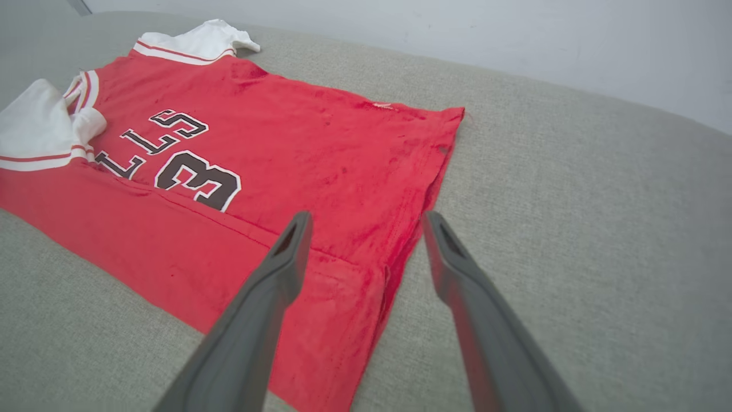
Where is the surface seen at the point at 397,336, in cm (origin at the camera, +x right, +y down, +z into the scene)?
(2.1, 8.4, 17.4)

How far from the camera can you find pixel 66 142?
257 mm

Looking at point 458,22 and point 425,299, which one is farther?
point 458,22

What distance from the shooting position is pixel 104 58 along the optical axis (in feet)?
1.237

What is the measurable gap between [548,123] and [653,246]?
137 mm

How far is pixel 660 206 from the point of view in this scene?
219 mm

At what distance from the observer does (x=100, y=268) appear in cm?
20.8

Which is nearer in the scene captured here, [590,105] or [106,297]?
[106,297]

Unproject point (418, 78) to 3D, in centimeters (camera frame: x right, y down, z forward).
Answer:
(6.3, -14.5, 32.3)

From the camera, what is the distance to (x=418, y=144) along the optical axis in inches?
9.70

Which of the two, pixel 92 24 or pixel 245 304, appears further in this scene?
pixel 92 24

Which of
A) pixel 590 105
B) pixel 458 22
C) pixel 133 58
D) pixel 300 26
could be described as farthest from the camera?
pixel 300 26

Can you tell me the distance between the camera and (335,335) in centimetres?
17.0

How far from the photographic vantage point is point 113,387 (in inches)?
6.73

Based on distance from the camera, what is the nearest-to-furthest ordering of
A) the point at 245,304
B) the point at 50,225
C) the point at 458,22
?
the point at 245,304 < the point at 50,225 < the point at 458,22

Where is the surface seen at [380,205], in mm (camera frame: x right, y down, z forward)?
(13, 2, 217)

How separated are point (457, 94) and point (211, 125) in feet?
0.845

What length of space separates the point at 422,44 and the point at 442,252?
509 mm

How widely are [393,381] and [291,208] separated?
13.7cm

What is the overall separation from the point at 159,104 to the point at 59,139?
97 millimetres

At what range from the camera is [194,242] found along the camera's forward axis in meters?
0.208

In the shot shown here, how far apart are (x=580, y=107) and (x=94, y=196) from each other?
48.1 centimetres

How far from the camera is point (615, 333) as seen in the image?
0.171 metres
